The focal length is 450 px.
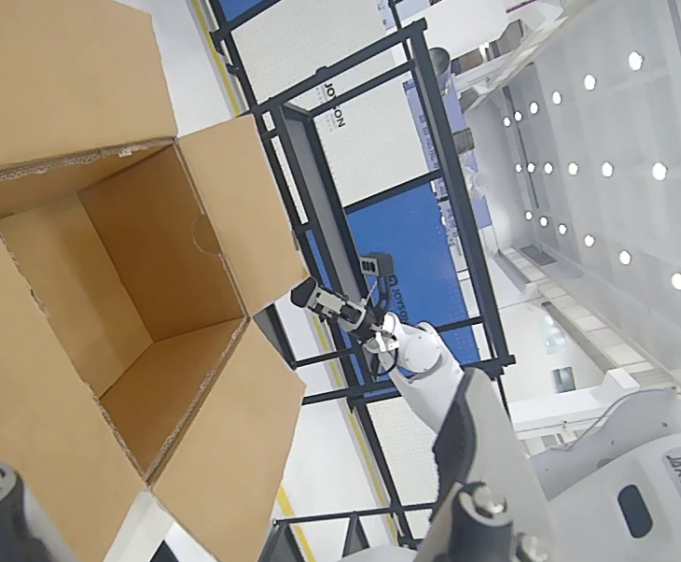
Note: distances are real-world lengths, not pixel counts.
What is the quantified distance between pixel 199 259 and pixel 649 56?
216.46 inches

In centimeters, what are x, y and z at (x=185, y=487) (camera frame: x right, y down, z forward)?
(-11.8, 15.9, 31.4)

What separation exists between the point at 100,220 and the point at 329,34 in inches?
116.26

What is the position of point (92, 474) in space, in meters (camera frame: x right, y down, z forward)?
(-0.145, 0.113, 0.229)

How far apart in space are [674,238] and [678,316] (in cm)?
78.8

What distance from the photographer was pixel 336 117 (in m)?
3.134

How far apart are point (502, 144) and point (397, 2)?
3.653 meters

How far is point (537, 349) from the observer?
561.7cm

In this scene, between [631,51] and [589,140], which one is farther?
[589,140]

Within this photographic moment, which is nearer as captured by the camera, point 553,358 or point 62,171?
point 62,171

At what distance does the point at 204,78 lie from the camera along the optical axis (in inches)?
114.22

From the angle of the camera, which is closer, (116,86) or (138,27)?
(116,86)

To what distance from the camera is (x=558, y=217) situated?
254.94 inches

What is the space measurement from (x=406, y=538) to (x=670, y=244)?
3.873 m

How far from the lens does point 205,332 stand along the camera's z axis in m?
0.555

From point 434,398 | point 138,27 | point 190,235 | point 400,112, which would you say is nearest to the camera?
point 138,27

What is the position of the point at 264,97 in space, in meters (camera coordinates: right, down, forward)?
(-0.525, -1.249, 3.232)

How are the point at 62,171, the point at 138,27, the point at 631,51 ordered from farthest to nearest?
1. the point at 631,51
2. the point at 138,27
3. the point at 62,171

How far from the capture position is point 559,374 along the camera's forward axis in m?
5.390

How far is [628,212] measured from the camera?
5456 mm

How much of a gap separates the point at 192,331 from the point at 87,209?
0.206m

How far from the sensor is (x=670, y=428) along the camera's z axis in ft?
1.881

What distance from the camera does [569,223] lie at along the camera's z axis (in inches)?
251.29
